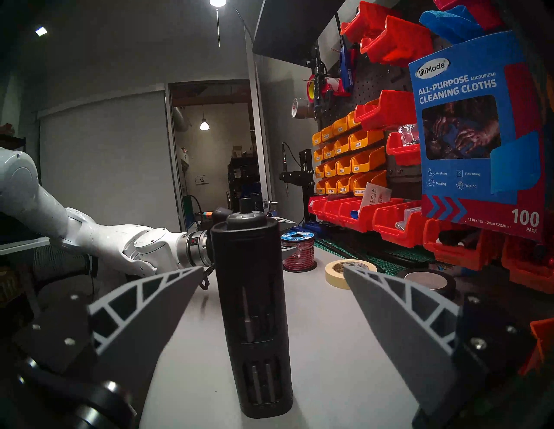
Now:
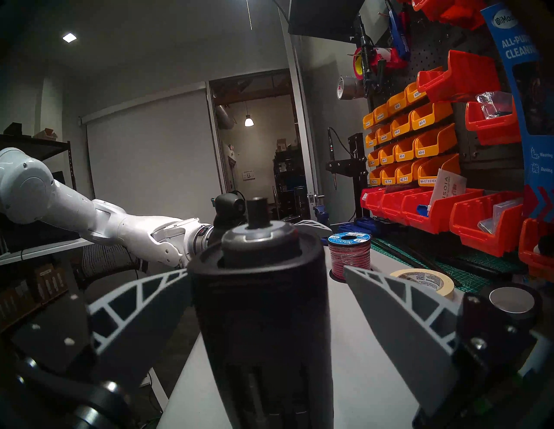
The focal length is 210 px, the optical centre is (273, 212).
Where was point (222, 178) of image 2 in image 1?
[176, 182]
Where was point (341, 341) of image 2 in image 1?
[291, 310]
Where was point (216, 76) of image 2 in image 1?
[176, 79]
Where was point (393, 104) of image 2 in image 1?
[336, 127]
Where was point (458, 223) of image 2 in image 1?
[378, 223]
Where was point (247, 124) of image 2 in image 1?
[202, 127]
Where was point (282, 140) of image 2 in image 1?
[238, 146]
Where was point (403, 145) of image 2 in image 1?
[343, 162]
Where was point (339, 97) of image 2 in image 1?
[293, 116]
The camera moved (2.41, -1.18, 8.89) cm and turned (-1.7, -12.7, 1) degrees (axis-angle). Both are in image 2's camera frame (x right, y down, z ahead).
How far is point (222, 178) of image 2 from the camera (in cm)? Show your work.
Match in image 1: (176, 182)
Lens distortion: small
Corrected for the turn = (176, 182) rotated by (1.7, 12.7, -1) degrees = (227, 179)
Shift in x = 227 - 222 = 5 px, too small to triangulate
Depth by eye ≈ 245.5 cm
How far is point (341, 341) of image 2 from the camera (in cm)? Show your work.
Match in image 1: (291, 310)
Lens distortion: too large to triangulate
Depth by eye ≈ 27.5 cm
